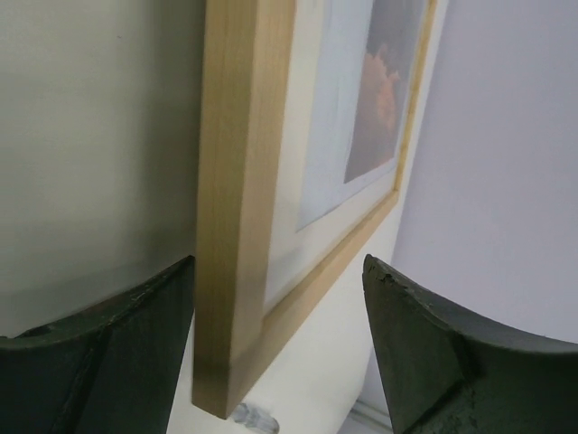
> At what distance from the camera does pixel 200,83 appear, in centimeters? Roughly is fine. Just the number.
14
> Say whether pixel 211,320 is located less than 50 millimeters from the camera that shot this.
No
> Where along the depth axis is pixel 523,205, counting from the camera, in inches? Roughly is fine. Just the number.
21
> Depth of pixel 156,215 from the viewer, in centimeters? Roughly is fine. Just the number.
13
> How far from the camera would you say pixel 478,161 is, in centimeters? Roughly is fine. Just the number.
57
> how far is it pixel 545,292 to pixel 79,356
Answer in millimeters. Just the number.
657
